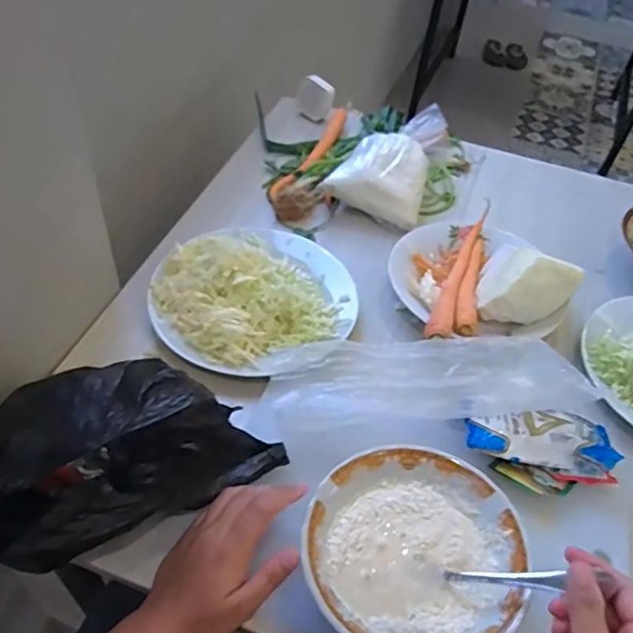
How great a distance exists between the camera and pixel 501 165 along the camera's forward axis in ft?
3.013

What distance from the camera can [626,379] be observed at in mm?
593

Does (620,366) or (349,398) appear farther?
(620,366)

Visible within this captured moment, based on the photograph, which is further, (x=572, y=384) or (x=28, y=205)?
(x=28, y=205)

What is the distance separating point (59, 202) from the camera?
0.684 m

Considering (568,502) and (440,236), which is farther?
(440,236)

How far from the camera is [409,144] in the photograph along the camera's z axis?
2.562ft

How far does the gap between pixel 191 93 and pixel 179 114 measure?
2.10 inches

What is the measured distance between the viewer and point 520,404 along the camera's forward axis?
1.735 ft

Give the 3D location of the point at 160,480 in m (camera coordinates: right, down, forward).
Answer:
(-0.126, 0.134, 0.447)

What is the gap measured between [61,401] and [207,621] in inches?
7.74

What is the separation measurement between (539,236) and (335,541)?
1.831 ft

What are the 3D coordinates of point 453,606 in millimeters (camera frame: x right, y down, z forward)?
(100, 214, 405)

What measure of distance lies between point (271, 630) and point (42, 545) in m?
0.180

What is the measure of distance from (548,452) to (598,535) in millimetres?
82

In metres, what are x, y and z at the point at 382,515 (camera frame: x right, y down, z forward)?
(0.052, 0.161, 0.448)

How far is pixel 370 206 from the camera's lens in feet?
2.507

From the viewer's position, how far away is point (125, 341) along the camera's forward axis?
0.604 m

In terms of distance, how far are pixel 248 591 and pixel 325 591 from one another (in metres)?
0.055

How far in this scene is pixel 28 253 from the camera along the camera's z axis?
662mm

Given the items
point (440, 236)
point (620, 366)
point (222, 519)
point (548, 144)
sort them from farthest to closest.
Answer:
point (548, 144), point (440, 236), point (620, 366), point (222, 519)

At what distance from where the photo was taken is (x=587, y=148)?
2512 mm

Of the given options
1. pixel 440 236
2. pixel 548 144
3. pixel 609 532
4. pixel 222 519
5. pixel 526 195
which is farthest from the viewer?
pixel 548 144
